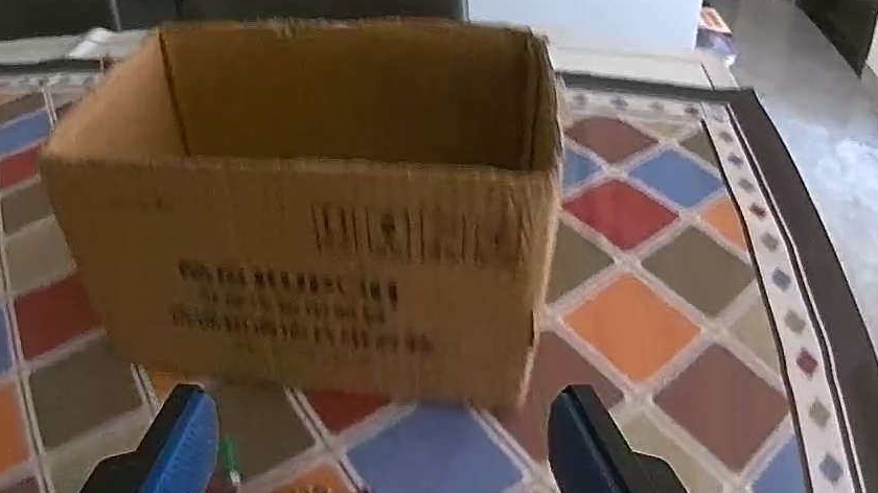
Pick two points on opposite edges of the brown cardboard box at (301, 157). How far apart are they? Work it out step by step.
Actual size ≈ 19.9 cm
Edge pixels: (279, 381), (315, 23)
Size in pixels = √((315 - 279)² + (381 - 23)²) = 360 px
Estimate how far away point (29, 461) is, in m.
0.30
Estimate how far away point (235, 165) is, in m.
0.24
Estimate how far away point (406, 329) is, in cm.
28.6
